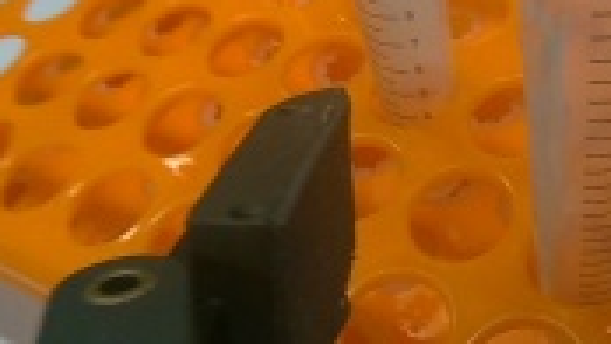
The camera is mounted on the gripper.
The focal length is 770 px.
Compute the depth of the point at (x=138, y=187) in camera coordinates.
A. 16.5 cm
B. 34.2 cm
=> A
Figure out whether the point at (x=458, y=254) or the point at (x=251, y=198) is nearer the camera.
A. the point at (x=251, y=198)
B. the point at (x=458, y=254)
=> A
What is the distance between the camera and the point at (x=307, y=286)?
A. 3.9 cm
B. 8.0 cm
C. 1.9 cm
D. 0.9 cm
=> B
How far is the point at (x=180, y=265) to the point at (x=458, y=254)?
A. 6.5 cm
B. 27.0 cm
C. 13.3 cm
=> A
